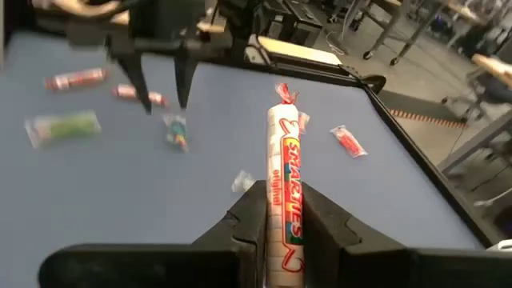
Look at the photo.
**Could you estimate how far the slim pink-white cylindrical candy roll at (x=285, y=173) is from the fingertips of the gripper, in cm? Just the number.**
2.3

